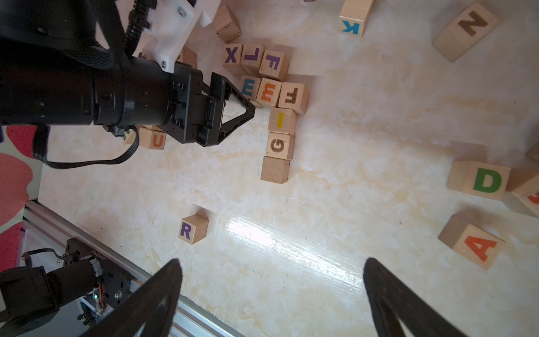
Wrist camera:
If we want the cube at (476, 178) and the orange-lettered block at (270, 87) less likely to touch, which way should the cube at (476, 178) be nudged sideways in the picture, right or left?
right
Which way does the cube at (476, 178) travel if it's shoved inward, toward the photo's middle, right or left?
left
